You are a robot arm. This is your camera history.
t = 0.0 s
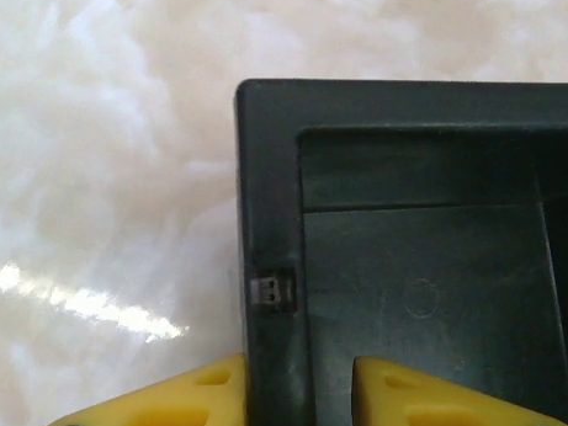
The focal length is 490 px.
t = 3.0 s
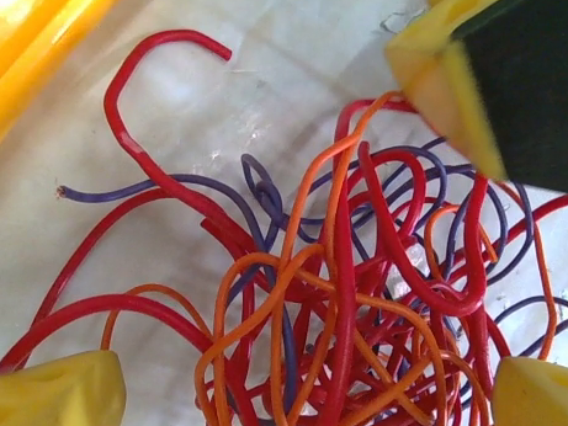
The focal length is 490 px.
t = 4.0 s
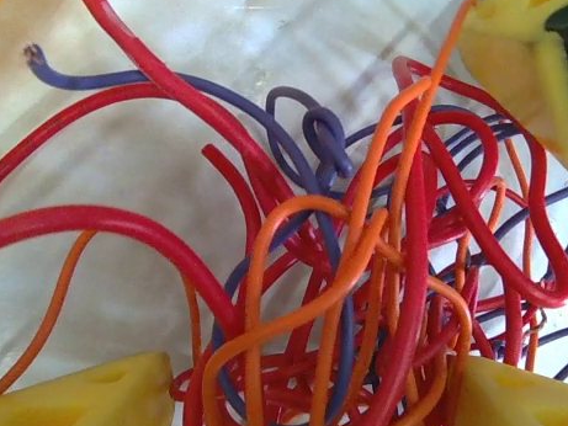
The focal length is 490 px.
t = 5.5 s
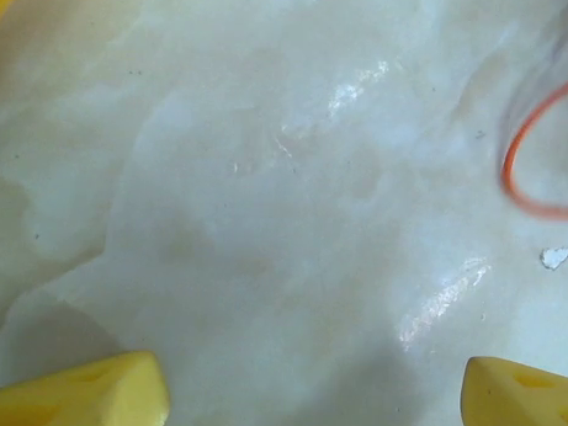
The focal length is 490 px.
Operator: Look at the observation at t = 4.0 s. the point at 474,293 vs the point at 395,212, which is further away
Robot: point at 474,293
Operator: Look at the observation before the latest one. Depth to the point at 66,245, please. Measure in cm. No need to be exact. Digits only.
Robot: 10
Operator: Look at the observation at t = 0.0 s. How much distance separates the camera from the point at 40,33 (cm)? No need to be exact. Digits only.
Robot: 16
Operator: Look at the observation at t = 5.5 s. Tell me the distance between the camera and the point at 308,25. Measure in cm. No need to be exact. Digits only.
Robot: 10
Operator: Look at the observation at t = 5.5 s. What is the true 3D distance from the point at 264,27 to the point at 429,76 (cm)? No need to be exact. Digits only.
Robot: 4
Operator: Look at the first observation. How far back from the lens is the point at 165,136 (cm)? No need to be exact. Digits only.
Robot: 16
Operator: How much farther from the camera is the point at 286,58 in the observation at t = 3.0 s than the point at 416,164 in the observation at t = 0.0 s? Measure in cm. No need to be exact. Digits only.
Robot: 4
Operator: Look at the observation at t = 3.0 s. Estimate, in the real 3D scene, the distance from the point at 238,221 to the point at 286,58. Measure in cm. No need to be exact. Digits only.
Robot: 5
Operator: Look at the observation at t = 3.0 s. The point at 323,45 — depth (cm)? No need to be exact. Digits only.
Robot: 14
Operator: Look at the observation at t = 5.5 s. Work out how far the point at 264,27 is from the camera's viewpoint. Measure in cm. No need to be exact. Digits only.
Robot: 10
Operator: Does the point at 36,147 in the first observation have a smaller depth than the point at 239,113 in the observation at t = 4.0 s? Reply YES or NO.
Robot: NO
